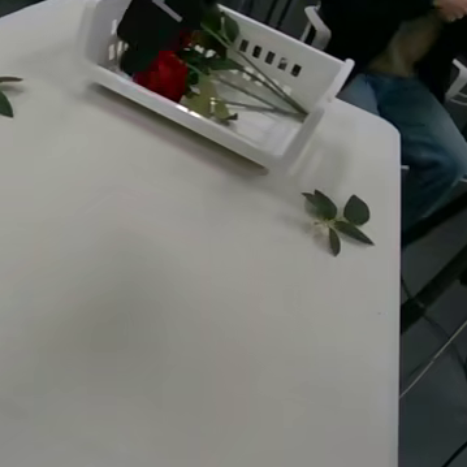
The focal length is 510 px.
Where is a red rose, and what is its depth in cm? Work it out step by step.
Position in the image: (167, 74)
Edges: (153, 91), (183, 62)
Size in the image = sqrt((183 - 153)**2 + (91 - 62)**2) = 42 px
Real size ~ 6.4 cm
Depth = focal length * real size / size in the image = 510 * 6.4 / 42 = 77.7 cm
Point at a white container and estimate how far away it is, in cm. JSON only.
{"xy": [315, 81], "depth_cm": 86.5}
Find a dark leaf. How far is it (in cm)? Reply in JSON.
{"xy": [355, 211], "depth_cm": 71.8}
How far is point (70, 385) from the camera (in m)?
0.412
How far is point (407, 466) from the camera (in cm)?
138.7
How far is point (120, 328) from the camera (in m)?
0.467
